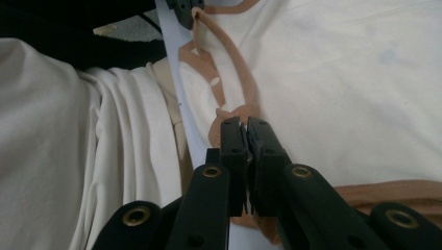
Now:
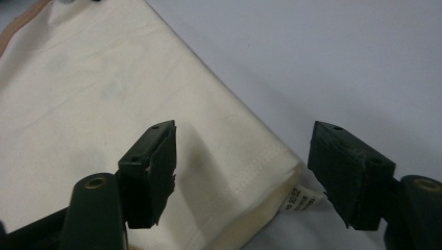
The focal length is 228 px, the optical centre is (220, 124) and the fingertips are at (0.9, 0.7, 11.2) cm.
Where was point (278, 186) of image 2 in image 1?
out of view
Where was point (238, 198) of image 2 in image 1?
out of view
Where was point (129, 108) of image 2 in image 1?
[424, 77]
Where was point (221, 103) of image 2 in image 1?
out of view
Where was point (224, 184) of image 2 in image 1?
out of view
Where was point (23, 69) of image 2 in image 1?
[273, 22]
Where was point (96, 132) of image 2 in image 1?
[389, 91]
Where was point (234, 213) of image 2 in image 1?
out of view
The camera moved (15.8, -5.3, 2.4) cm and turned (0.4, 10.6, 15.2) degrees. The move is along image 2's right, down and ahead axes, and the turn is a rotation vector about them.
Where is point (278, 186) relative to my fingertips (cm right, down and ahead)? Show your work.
Match in image 1: out of view, so can't triangulate
Depth by eye ≈ 10.1 cm
Right of the camera = (x − centre x) × depth / focal length = (278 − 220) × 10.1 / 228 = 2.6 cm
Down from the camera = (y − centre y) × depth / focal length = (186 − 124) × 10.1 / 228 = 2.7 cm
Offset = (right, down, depth) − fingertips = (2.6, 2.7, 10.1) − (0.9, 0.7, 11.2) = (1.7, 2.0, -1.1) cm
Between the fingers? maybe
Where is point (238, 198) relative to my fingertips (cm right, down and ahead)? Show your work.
Match in image 1: out of view, so can't triangulate
Depth by eye ≈ 10.4 cm
Right of the camera = (x − centre x) × depth / focal length = (238 − 220) × 10.4 / 228 = 0.8 cm
Down from the camera = (y − centre y) × depth / focal length = (198 − 124) × 10.4 / 228 = 3.4 cm
Offset = (right, down, depth) − fingertips = (0.8, 3.4, 10.4) − (0.9, 0.7, 11.2) = (-0.1, 2.7, -0.8) cm
Between the fingers? no
